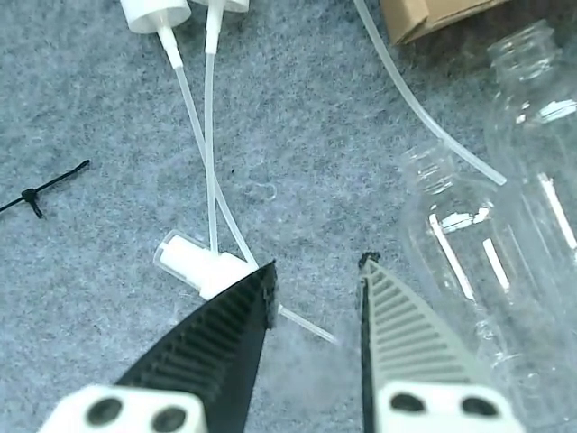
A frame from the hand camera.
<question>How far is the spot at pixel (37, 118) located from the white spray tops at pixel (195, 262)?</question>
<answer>Close to 0.093 metres.</answer>
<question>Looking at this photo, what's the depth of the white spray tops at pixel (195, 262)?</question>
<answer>Approximately 0.172 metres.</answer>
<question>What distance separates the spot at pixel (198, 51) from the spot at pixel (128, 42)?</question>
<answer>About 0.029 metres apart.</answer>
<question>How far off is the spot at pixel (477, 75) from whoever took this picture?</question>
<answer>It's roughly 0.152 metres from the lens.</answer>
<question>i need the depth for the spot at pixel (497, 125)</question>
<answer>It's roughly 0.156 metres from the lens.</answer>
